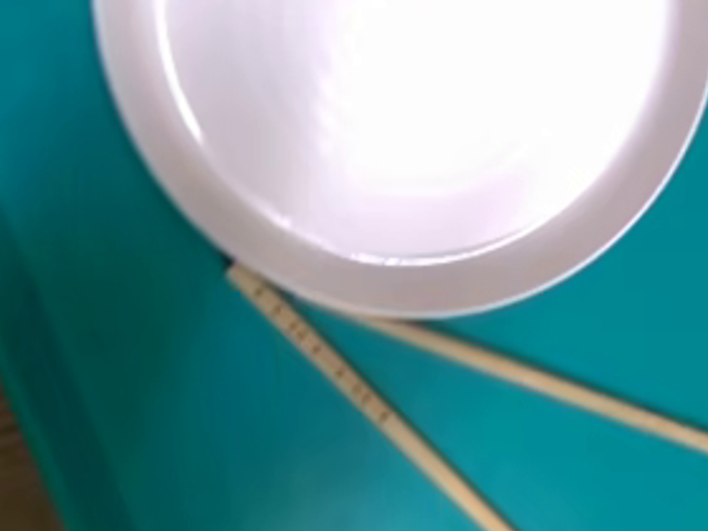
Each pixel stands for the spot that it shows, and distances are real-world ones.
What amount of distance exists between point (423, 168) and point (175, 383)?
0.107 m

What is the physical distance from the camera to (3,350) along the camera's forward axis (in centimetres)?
25.8

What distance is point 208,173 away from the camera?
0.825 feet

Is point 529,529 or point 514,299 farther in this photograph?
point 529,529

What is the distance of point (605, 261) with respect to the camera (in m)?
0.283

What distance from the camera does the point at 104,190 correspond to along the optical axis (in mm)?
264

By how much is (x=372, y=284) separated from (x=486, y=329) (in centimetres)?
4.7

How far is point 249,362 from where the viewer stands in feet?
0.909

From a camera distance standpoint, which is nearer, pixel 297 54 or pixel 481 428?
pixel 297 54

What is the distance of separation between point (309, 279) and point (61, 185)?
8.0cm

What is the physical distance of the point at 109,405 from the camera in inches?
10.83

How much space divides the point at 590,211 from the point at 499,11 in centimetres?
7.1

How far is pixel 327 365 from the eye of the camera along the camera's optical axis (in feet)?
0.902

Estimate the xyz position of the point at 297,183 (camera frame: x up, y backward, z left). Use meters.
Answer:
(0.025, -0.262, 0.017)

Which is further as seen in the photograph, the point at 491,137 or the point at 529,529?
the point at 529,529

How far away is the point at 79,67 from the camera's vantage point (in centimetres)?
25.7

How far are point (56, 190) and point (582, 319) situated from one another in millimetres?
178

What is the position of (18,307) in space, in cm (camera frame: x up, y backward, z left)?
(-1.3, -26.3, 10.1)

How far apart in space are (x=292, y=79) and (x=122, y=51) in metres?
0.049

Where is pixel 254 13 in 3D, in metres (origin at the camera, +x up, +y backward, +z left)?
(0.075, -0.255, 0.029)

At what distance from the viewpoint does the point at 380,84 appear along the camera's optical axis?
263mm
